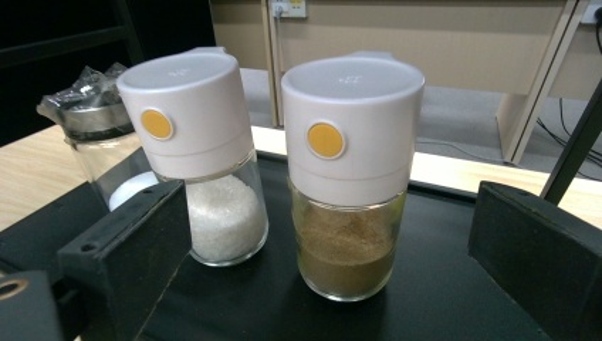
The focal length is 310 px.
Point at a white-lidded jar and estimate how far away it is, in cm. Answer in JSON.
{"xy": [181, 90], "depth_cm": 13.5}
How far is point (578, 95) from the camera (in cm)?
119.0
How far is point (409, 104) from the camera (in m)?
0.116
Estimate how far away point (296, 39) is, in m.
1.549
